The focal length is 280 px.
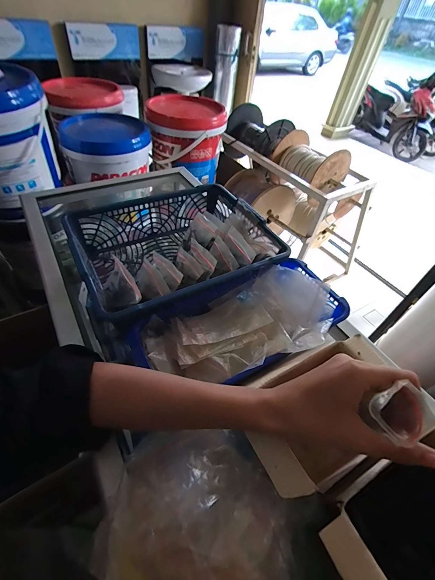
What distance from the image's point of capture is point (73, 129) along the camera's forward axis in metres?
0.994

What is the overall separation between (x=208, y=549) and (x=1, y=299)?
1428 millimetres

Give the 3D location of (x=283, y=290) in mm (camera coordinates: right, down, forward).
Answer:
(93, 0, 394)

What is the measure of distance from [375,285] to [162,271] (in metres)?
2.401

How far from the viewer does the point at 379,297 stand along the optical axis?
2265 mm

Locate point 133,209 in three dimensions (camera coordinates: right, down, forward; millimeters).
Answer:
(-147, -140, 479)

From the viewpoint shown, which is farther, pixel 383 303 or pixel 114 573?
pixel 383 303

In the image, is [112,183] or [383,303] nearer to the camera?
[112,183]

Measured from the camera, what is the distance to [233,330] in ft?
1.162

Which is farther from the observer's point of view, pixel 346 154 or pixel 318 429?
pixel 346 154

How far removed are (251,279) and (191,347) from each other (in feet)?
0.454

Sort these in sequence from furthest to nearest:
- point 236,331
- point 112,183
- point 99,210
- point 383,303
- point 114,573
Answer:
point 383,303 → point 112,183 → point 99,210 → point 236,331 → point 114,573

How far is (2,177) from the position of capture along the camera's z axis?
0.736 m

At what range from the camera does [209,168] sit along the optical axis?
122.4 cm

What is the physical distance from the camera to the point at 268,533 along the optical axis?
225 mm

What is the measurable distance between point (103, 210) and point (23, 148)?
0.486m

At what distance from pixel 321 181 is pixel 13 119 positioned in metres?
1.196

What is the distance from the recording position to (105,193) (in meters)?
0.664

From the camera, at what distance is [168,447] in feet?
0.906

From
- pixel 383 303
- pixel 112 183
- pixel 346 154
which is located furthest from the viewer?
pixel 383 303

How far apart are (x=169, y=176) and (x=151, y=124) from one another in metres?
0.492

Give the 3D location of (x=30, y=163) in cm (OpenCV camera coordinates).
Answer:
(-51.7, -34.9, 74.7)

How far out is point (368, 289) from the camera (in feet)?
7.398
